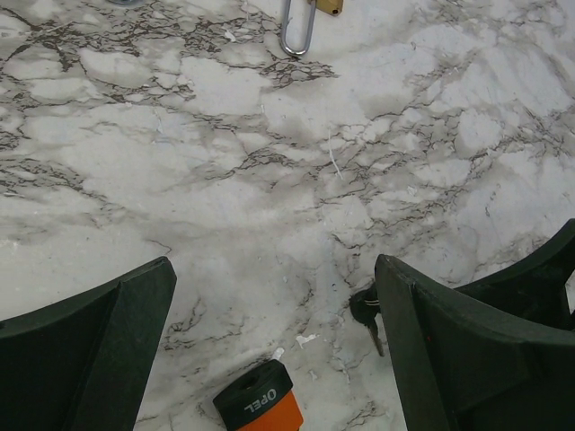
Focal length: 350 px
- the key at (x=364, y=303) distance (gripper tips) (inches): 5.4
